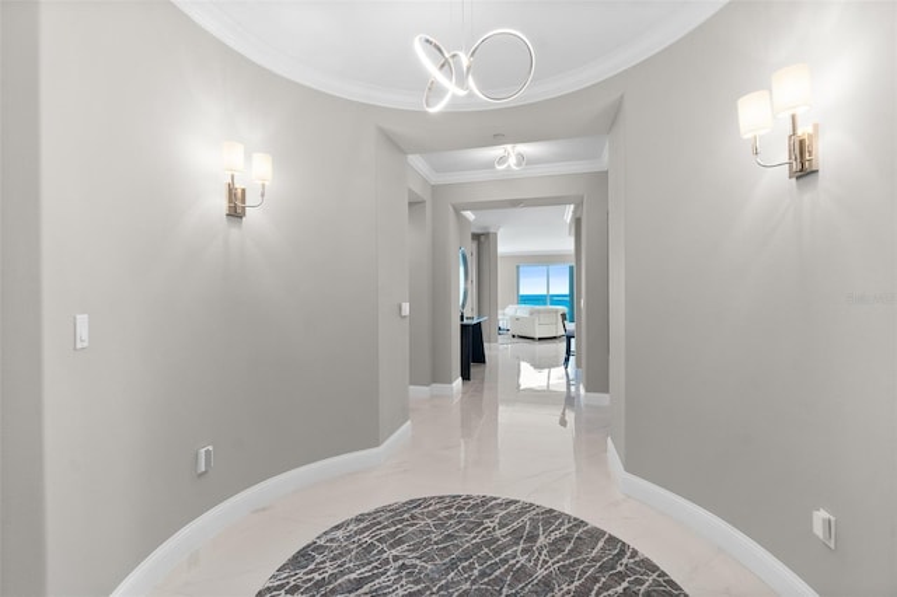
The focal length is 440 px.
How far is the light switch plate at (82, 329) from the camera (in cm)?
161.7
